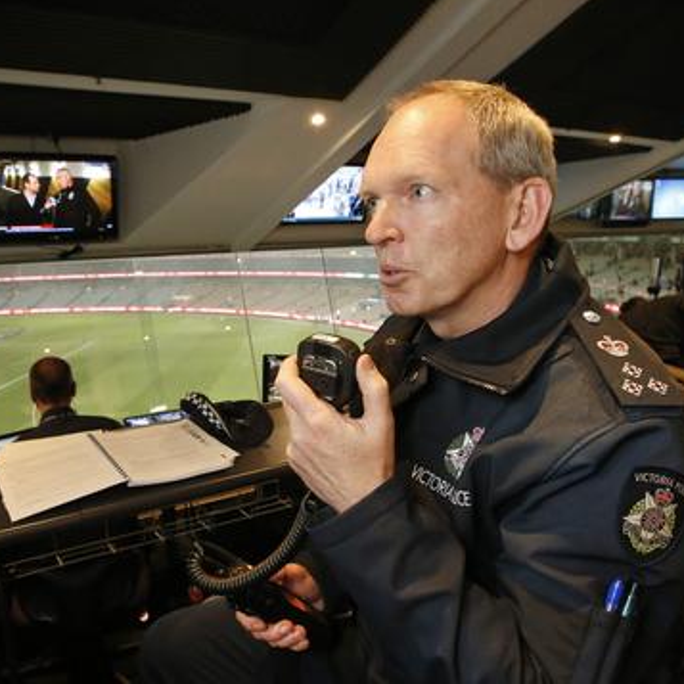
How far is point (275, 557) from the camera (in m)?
1.011
